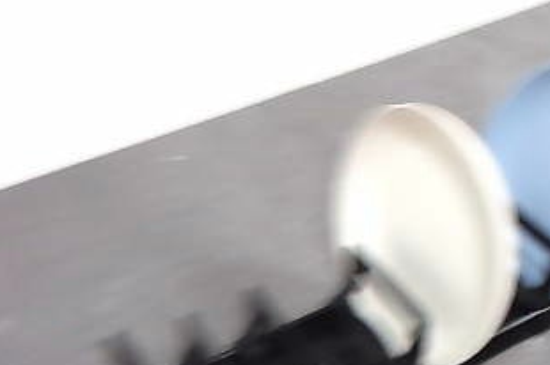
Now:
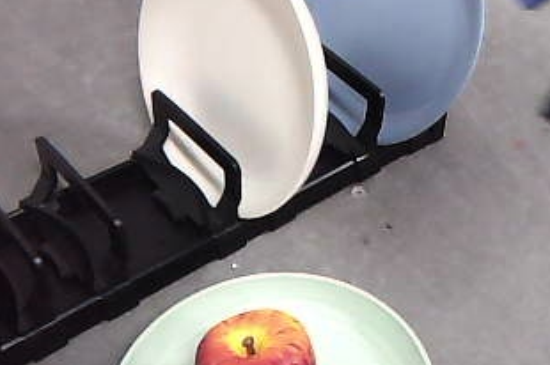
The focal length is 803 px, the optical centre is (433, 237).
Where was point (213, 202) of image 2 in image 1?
[404, 351]
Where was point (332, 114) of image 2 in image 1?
[517, 268]
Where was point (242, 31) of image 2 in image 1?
[436, 191]
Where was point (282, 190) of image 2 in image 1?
[468, 343]
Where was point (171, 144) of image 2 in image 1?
[367, 293]
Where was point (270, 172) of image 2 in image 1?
[456, 326]
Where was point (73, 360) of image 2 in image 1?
out of view
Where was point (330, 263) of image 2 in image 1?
out of view
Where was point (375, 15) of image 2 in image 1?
out of view
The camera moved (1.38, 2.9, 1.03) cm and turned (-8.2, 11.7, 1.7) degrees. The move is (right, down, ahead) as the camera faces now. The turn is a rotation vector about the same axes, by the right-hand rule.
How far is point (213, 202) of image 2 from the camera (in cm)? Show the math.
Same point in image 1: (404, 351)
Lens distortion: small
Corrected for the turn = (404, 351) rotated by (8.2, -11.7, -1.7) degrees = (239, 240)
Shift in y = 240 - 202 = 38 px
Pixels from centre = 240 - 237 = 3 px
Depth = (focal length * move down - pixels from centre * move ahead) / shift = (803 * 2.9 - 3 * 1.03) / 38 = (2328.7 - 3.09) / 38 = 2325.61 / 38 = 61.2 cm
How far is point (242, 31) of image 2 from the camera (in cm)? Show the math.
Same point in image 1: (436, 191)
Lens distortion: small
Corrected for the turn = (436, 191) rotated by (8.2, -11.7, -1.7) degrees = (265, 74)
Shift in y = 74 - 31 = 43 px
Pixels from centre = 74 - 237 = -163 px
Depth = (focal length * move down - pixels from centre * move ahead) / shift = (803 * 2.9 - (-163) * 1.03) / 43 = (2328.7 - (-167.89)) / 43 = 2496.59 / 43 = 58.1 cm
